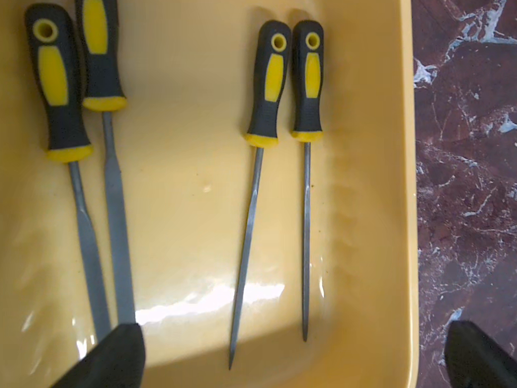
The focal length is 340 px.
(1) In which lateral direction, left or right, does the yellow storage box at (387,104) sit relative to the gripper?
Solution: Right
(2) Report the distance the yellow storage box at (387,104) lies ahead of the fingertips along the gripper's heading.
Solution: About 8.3 cm
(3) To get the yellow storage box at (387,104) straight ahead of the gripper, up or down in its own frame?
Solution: Up
